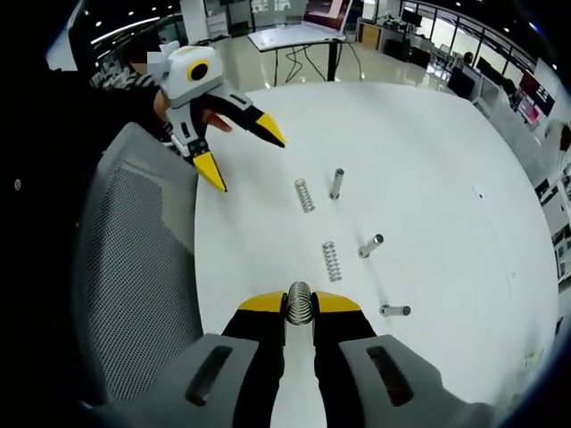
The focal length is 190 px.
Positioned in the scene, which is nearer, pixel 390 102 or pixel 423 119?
pixel 423 119

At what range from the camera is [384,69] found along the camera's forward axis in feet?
7.125

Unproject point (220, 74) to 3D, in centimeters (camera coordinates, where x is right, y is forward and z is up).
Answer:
(-8.9, 17.5, 16.7)

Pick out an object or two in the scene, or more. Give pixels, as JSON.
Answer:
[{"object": "grey mesh chair", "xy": [135, 268]}]

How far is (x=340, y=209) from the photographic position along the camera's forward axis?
27.7 cm

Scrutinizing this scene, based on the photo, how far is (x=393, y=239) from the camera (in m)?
0.248

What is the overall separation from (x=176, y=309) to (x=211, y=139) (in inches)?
13.66

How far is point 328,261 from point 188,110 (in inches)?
10.37

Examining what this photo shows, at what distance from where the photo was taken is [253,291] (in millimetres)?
225

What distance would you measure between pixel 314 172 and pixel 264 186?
8.6 centimetres

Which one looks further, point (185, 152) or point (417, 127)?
point (417, 127)

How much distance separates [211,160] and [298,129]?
0.790 ft

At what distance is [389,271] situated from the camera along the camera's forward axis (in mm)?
227

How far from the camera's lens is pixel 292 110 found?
408mm

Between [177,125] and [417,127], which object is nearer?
[177,125]

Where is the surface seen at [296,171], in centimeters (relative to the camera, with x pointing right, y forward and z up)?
(0.6, 31.4, 6.5)

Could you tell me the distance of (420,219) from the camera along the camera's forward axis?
260 millimetres

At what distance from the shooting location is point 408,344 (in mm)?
171
